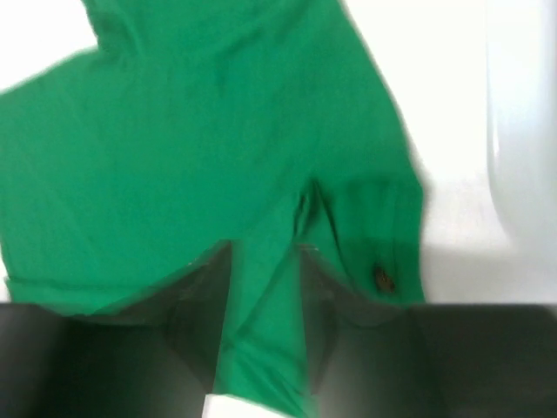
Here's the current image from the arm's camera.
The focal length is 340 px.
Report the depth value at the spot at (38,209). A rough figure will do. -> about 439 millimeters
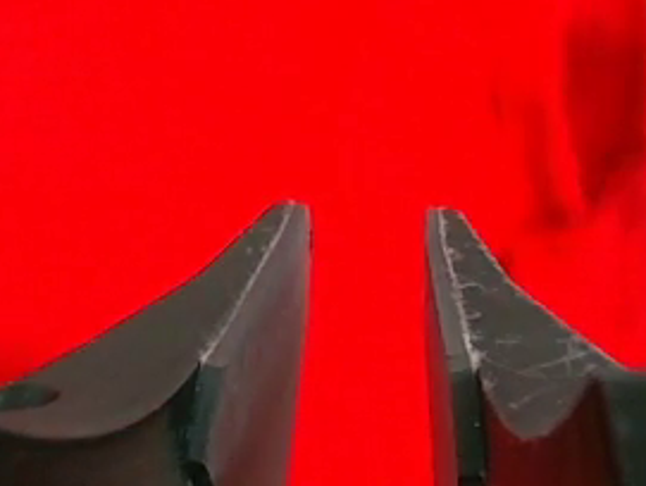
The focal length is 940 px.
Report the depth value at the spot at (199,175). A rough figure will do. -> about 270 millimeters
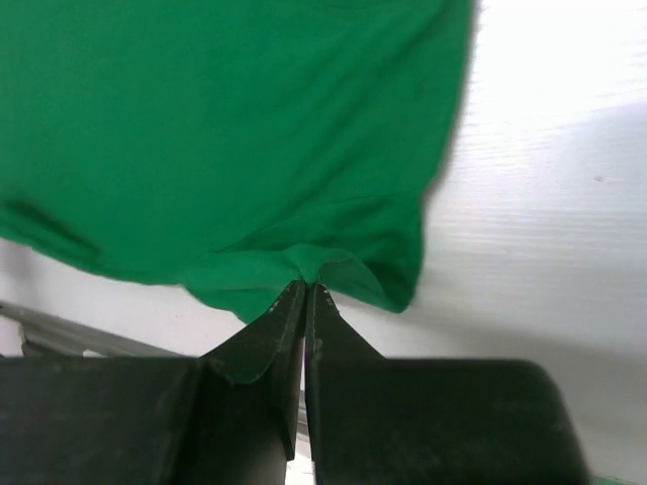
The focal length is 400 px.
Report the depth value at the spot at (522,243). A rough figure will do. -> about 174 millimeters
